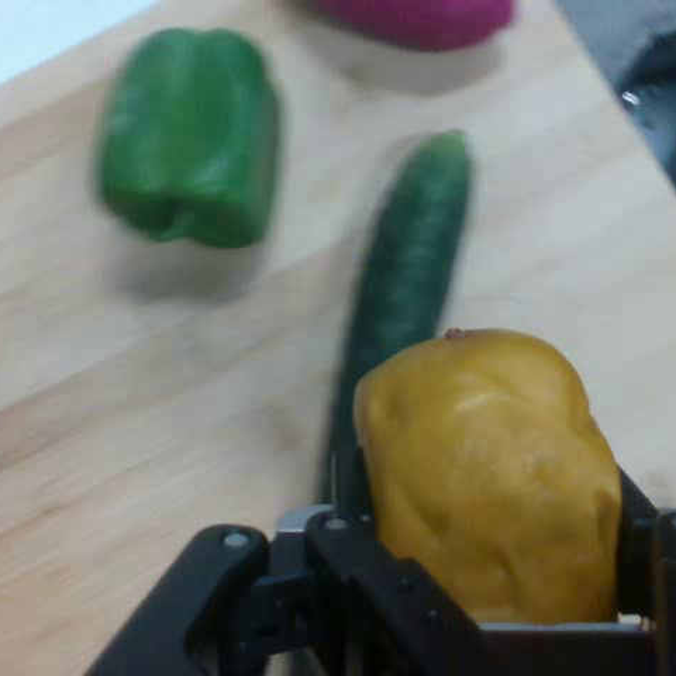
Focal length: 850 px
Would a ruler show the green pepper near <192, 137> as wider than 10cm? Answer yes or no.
No.
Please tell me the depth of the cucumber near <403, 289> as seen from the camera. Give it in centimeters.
The cucumber near <403, 289> sits about 32.1cm away.
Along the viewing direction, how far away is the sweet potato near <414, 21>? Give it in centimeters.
Close to 36.3cm.
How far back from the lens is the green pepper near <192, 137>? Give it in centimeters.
I'd say 31.9cm.
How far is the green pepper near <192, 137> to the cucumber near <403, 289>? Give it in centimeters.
About 9.7cm apart.
